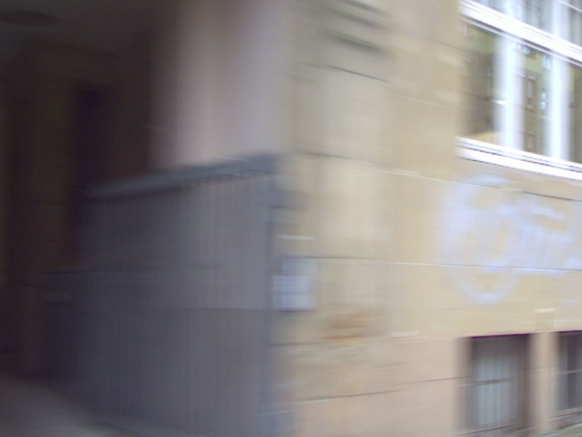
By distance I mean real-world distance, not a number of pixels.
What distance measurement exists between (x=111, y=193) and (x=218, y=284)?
1.71 m

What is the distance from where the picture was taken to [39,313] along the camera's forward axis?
357 inches

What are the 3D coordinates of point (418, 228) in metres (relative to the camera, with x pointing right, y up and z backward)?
(0.93, -0.07, -4.85)

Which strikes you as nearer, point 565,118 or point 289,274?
point 289,274

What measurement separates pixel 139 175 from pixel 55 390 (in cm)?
321

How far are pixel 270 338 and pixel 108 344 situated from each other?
89.4 inches

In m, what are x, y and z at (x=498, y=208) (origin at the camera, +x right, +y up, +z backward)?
(1.68, 0.08, -5.33)

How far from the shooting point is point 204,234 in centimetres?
505

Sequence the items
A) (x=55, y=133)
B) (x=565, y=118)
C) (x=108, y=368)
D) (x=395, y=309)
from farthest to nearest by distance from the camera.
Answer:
1. (x=55, y=133)
2. (x=565, y=118)
3. (x=108, y=368)
4. (x=395, y=309)

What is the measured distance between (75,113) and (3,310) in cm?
313

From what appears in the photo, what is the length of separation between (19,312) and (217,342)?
17.7ft

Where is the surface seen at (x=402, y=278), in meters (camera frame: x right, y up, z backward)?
(0.79, -0.41, -4.75)

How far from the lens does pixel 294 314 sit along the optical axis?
432 cm

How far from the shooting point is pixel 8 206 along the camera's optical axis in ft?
35.1

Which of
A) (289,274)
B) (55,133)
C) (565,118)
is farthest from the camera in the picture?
(55,133)

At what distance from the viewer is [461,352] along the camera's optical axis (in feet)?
19.7

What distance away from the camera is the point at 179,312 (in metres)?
5.22

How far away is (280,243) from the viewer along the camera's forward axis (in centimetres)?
454

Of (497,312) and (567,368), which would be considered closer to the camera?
(497,312)

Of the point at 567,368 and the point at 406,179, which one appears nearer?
the point at 406,179

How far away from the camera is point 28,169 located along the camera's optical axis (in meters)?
9.32

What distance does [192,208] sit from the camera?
5166 mm

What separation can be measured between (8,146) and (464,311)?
26.4ft
